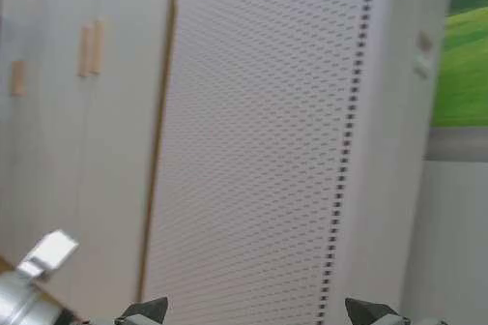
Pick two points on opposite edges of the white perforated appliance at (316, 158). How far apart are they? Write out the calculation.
Physical size ≈ 55.6 cm
Edges: (163, 139), (420, 171)
Apparent size = √((420 - 163)² + (171 - 139)²) = 259 px
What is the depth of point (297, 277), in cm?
62.6
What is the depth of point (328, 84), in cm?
58.9
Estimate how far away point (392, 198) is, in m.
0.66
